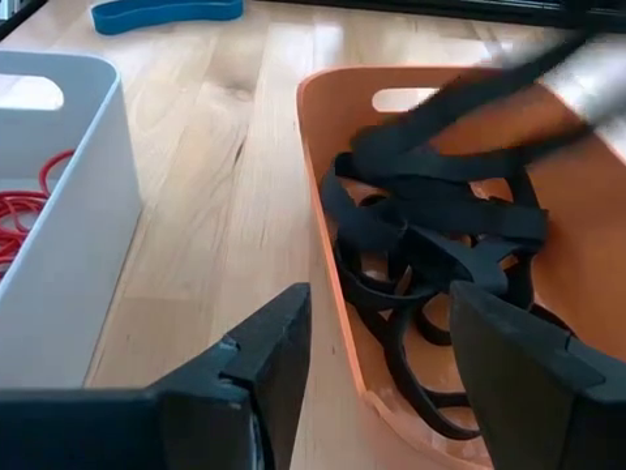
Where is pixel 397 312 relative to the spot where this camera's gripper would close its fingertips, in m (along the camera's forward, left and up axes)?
(0.085, -0.023, -0.017)

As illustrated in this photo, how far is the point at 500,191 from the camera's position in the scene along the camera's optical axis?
257 mm

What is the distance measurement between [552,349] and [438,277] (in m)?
0.13

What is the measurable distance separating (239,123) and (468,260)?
0.21 m

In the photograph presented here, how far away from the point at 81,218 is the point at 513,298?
190mm

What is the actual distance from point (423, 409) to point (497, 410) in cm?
10.3

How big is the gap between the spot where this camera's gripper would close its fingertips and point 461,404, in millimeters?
103

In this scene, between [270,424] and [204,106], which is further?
[204,106]

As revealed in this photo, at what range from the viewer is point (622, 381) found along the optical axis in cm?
5.7

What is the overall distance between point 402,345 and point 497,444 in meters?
0.11

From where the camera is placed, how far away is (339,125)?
23.7 cm

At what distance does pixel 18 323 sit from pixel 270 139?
8.49 inches

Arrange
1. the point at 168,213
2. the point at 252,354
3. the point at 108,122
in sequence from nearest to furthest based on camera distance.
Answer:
the point at 252,354 → the point at 108,122 → the point at 168,213

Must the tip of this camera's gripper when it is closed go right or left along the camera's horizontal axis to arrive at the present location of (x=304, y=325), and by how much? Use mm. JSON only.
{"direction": "left", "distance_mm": 18}

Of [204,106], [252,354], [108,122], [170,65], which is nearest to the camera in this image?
[252,354]

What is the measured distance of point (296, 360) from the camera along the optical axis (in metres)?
0.09

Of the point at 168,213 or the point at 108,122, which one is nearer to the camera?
the point at 108,122

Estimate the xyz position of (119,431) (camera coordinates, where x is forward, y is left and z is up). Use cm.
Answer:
(3.6, 1.6, -1.6)

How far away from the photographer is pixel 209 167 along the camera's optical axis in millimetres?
288

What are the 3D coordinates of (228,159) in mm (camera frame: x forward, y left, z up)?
(294, 57, 51)

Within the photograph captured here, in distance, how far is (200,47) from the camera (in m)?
0.40

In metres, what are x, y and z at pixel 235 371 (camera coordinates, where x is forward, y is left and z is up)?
(0.064, 0.012, -0.020)

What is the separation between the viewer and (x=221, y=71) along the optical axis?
376mm

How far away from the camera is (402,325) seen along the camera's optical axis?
18.9cm

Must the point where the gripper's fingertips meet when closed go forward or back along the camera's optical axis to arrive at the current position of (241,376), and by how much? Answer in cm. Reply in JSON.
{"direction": "back", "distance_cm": 4.6}

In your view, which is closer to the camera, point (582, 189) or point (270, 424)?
point (270, 424)

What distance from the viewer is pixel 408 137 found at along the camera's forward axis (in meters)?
0.22
